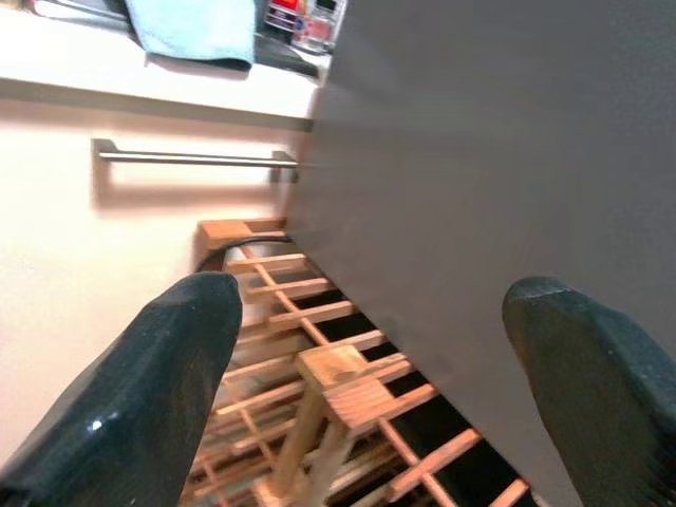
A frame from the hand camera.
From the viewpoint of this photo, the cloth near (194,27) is 0.370 metres away.
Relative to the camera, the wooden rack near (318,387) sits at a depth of 0.349 metres.
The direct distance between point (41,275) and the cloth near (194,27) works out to 0.270 metres.
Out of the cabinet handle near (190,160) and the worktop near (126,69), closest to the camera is the worktop.
